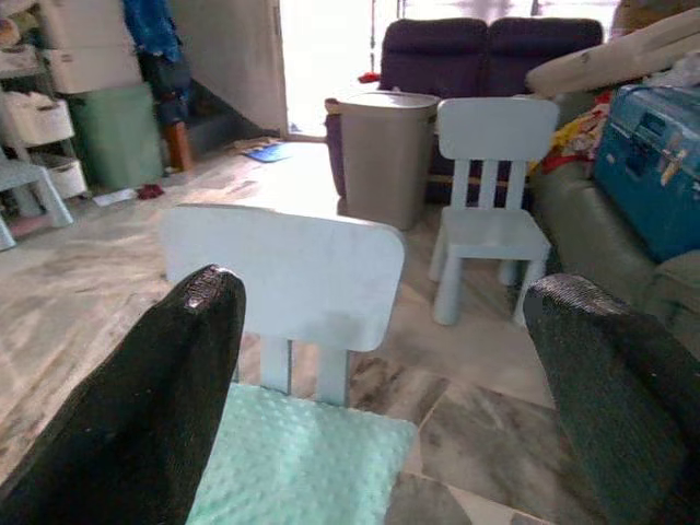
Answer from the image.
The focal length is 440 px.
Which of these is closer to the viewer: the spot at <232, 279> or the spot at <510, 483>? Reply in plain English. The spot at <232, 279>, I think.
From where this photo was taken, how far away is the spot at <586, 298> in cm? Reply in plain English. 8.6 centimetres.
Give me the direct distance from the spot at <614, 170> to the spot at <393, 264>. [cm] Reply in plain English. Close to 84.6 centimetres.
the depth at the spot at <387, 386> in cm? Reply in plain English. Roughly 119.9 centimetres.
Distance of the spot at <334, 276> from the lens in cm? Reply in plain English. Its depth is about 61.9 centimetres.
